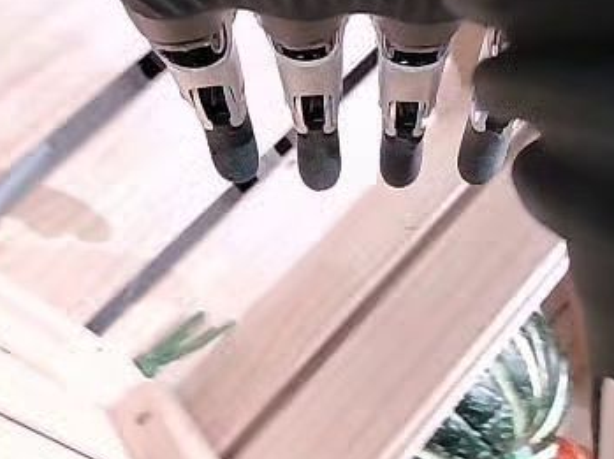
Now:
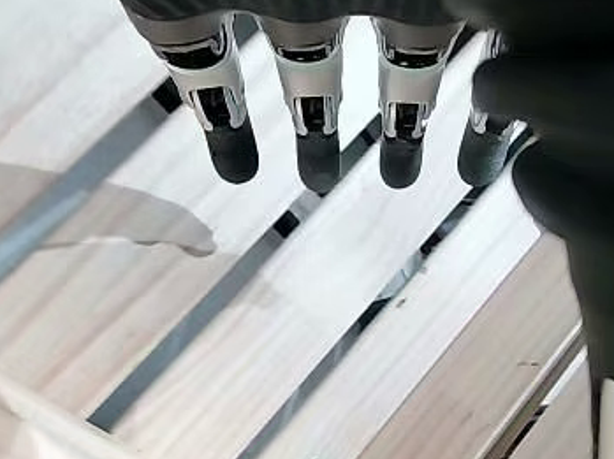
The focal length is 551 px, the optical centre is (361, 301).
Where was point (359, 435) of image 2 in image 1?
[244, 291]
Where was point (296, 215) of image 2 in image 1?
hidden
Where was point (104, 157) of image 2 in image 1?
out of view
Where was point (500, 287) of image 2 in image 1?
hidden
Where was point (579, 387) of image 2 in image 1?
[448, 247]
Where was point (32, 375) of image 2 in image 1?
out of view
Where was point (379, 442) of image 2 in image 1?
[264, 300]
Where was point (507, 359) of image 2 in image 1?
[389, 225]
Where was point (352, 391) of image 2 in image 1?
[237, 244]
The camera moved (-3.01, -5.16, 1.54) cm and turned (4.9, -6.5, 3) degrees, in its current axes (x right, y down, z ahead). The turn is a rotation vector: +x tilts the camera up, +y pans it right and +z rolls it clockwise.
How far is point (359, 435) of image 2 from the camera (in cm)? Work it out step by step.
Same point in image 1: (244, 291)
Lens distortion: small
With the camera's turn undone = (244, 291) rotated by (-4.9, 6.5, -3) degrees = (309, 342)
Parallax in y = 342 - 435 = -93 px
Pixels from centre = 342 - 301 = 41 px
Depth = (focal length * move down - pixels from centre * move ahead) / parallax = (551 * (-5.16) - 41 * 1.54) / (-93) = (-2843.16 - 63.14) / (-93) = -2906.3 / (-93) = 31.3 cm
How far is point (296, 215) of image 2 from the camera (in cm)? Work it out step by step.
Same point in image 1: hidden, so can't triangulate
Depth: about 25.4 cm
